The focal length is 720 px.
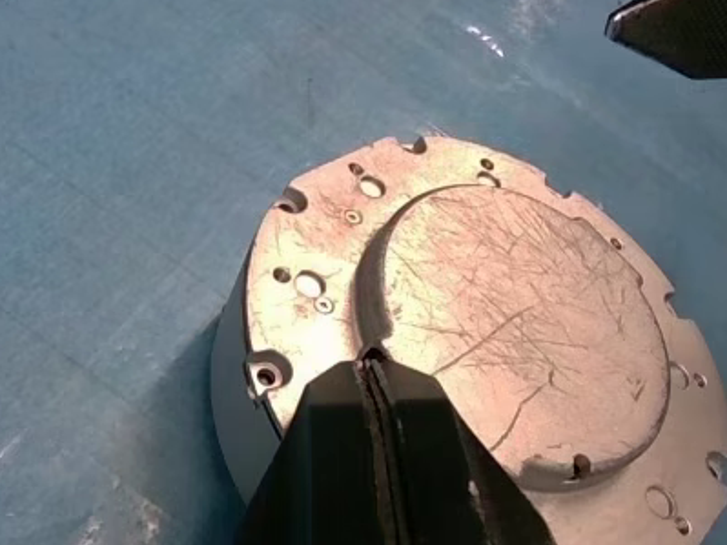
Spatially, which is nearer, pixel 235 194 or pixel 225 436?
pixel 225 436

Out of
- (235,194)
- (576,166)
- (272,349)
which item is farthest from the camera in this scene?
(576,166)

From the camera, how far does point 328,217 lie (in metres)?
0.123

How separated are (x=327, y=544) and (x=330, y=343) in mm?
48

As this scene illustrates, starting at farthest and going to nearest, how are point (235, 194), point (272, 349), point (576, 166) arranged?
point (576, 166), point (235, 194), point (272, 349)

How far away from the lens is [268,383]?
0.104 m

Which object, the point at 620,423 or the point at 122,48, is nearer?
the point at 620,423

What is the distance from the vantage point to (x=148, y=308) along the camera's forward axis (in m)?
0.143

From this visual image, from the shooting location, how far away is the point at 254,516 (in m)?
0.072

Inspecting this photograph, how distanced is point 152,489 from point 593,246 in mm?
91

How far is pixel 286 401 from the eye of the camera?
0.102 meters

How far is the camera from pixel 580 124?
0.257 meters

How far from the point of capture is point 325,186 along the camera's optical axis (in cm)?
12.7

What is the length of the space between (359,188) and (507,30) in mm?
169

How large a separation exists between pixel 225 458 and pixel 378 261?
0.044 meters

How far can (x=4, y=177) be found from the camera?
5.66 inches

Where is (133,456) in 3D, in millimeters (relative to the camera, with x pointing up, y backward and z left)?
(-33, -126, 41)

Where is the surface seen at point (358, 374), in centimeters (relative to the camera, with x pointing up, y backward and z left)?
(-1.4, -9.6, 0.1)

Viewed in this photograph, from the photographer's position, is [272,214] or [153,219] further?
[153,219]

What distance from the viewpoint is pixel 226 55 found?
194 millimetres

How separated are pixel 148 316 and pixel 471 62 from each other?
0.505 feet

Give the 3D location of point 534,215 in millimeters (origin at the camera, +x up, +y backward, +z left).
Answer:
(10, -135, -31)

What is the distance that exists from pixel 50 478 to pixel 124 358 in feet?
0.088
